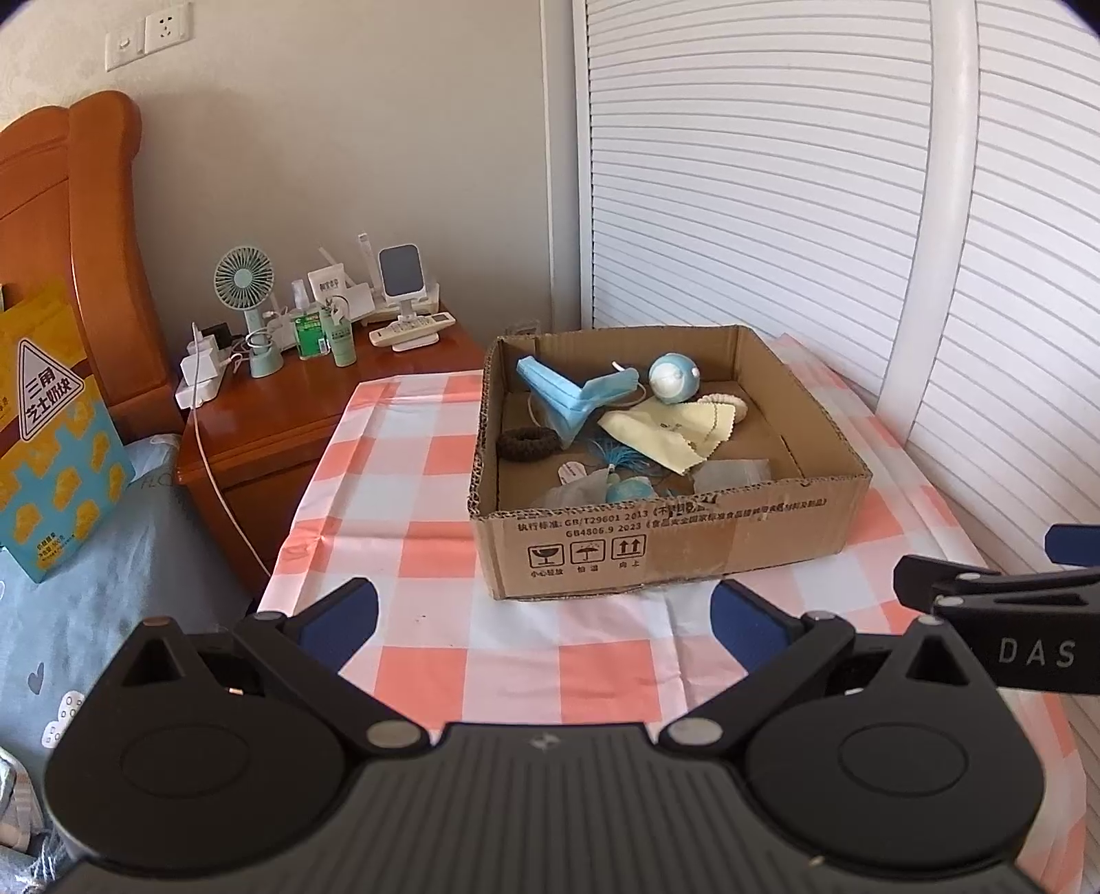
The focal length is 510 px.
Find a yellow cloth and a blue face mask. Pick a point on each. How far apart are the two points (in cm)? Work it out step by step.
Yellow cloth: pixel (678, 436), depth ≈ 38.9 cm
Blue face mask: pixel (567, 405), depth ≈ 40.0 cm
Offset across the image ≈ 8.9 cm
Depth offset = 40.0 − 38.9 = 1.1 cm
Distance = √(offset across the image² + depth offset²) = √(8.9² + 1.1²) = 9.0 cm
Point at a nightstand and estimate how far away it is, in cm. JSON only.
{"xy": [269, 430], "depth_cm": 61.0}
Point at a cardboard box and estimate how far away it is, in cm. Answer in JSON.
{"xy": [536, 553], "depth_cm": 29.3}
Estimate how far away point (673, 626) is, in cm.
30.0
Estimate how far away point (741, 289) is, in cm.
67.5
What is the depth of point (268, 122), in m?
0.666
